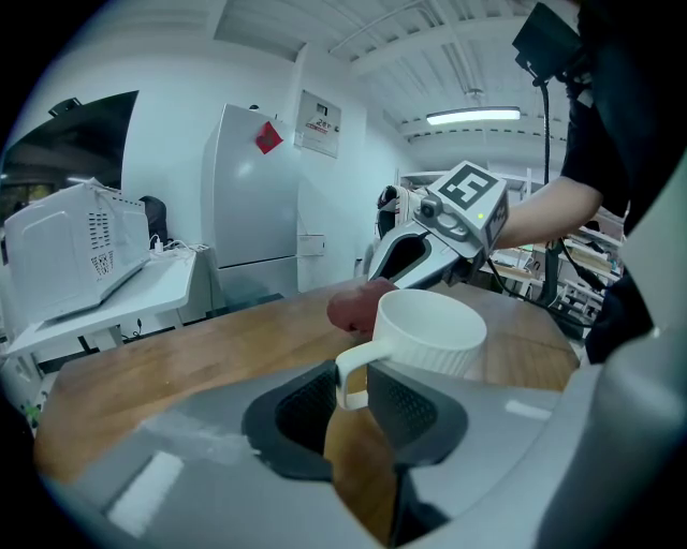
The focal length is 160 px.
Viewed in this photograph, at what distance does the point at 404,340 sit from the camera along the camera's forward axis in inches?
4.00

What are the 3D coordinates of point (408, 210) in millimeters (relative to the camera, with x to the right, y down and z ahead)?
(510, -554, 1236)

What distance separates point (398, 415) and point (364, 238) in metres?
2.272

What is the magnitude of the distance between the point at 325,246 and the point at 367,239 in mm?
856

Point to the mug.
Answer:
(426, 332)

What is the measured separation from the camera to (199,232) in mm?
933

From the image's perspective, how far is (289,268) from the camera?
1080mm

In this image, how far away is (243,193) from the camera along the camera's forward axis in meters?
0.707

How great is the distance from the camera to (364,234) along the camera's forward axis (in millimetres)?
2211

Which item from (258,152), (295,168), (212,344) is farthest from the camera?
(295,168)

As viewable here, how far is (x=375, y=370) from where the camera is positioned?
94 millimetres

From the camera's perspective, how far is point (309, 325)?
0.266 m

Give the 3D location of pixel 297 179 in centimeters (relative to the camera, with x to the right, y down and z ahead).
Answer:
(-31.1, -62.9, 92.2)

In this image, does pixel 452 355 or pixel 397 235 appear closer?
pixel 452 355

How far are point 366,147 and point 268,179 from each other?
1.722 meters

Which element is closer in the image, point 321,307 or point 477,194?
point 477,194

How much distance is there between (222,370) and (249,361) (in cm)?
3.6

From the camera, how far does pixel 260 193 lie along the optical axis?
77.8cm
